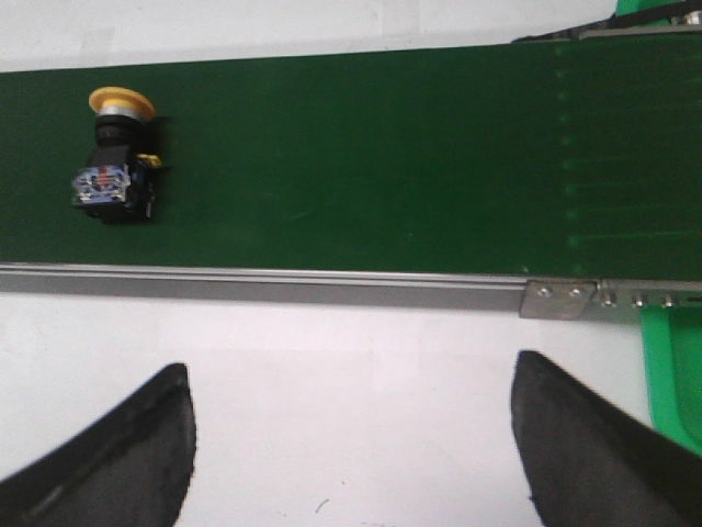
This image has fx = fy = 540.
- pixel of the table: [351, 331]
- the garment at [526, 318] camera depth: Not in the image
